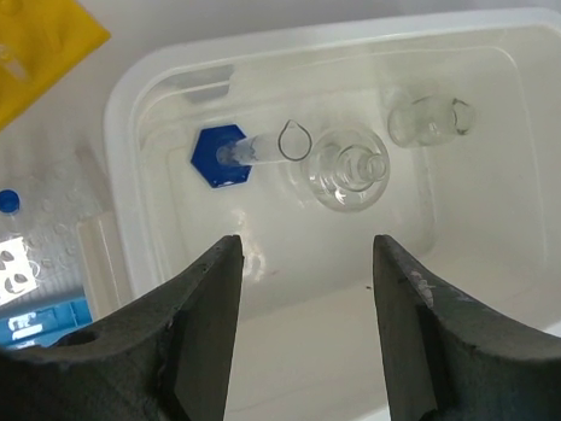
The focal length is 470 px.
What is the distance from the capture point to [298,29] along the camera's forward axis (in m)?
0.25

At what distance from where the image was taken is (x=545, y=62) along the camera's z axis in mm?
330

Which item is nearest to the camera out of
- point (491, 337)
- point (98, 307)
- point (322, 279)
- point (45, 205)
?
point (491, 337)

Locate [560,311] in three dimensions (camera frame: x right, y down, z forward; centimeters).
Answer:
(20.5, 7.5, 33.5)

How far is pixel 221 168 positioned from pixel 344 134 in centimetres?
11.0

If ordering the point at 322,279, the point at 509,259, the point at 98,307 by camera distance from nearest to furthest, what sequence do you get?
the point at 98,307
the point at 509,259
the point at 322,279

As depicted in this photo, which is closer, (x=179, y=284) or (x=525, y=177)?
(x=179, y=284)

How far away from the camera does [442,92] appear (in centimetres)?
41.4

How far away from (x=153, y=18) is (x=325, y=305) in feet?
0.97

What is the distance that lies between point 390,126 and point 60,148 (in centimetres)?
29.6

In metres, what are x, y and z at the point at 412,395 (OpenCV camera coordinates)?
(0.025, 0.035, 0.091)

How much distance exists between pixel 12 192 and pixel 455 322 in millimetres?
290

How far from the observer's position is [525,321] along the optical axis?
33.5 centimetres

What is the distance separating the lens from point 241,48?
0.24m

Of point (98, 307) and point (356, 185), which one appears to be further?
point (356, 185)

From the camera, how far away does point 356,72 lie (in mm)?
352

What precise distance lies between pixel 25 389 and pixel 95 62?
381 millimetres

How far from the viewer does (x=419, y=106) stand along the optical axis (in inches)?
16.92

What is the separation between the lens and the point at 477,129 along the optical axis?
41.3cm

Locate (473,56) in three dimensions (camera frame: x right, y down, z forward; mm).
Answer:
(153, -123, 357)

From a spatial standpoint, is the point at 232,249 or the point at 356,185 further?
the point at 356,185

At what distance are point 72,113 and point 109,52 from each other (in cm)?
5.7

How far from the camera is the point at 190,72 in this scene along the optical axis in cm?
23.6
